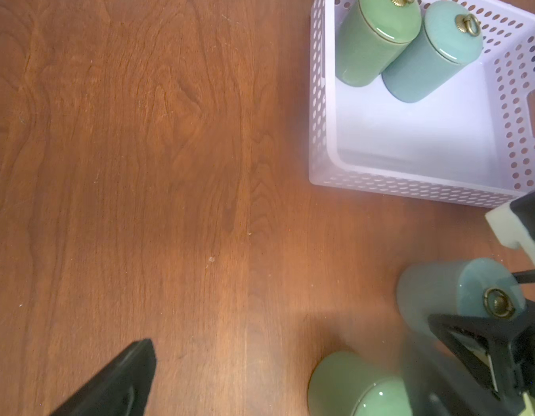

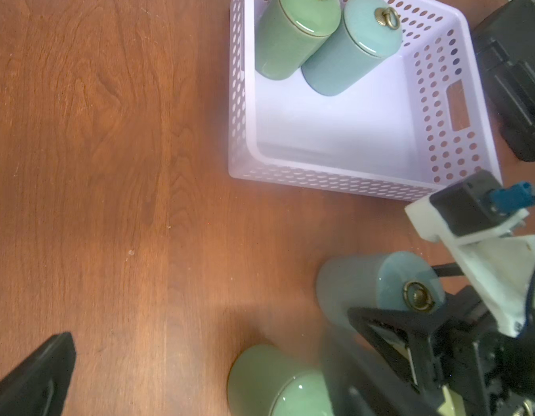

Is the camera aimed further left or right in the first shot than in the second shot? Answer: left
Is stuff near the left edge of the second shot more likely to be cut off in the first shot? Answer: no
